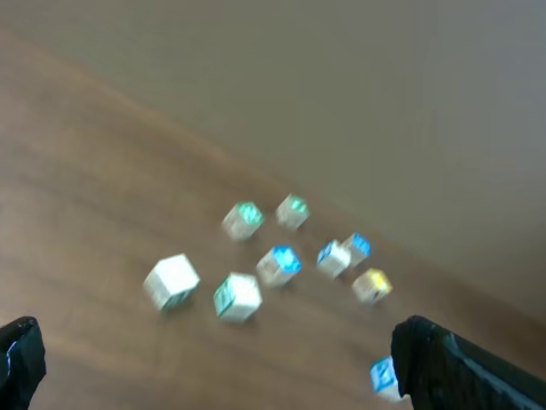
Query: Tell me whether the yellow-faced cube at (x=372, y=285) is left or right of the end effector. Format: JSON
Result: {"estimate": "right"}
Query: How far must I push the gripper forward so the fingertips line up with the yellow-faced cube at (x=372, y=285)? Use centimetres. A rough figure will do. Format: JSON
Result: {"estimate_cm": 32}
